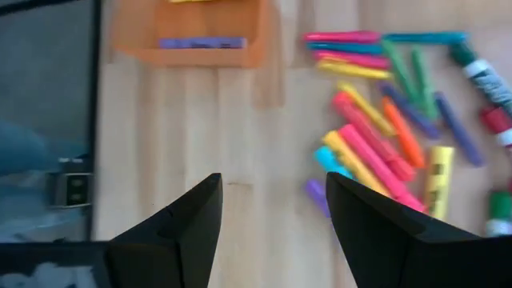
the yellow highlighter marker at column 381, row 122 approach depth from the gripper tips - 18.1 cm
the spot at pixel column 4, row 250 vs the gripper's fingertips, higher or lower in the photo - lower
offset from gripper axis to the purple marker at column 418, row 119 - right by 17.0 cm; down by 2.1 cm
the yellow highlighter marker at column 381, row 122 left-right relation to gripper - right
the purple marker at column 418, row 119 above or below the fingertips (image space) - above
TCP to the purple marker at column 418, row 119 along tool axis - 17.8 cm
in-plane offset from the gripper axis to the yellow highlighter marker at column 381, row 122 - right by 13.0 cm; down by 2.5 cm
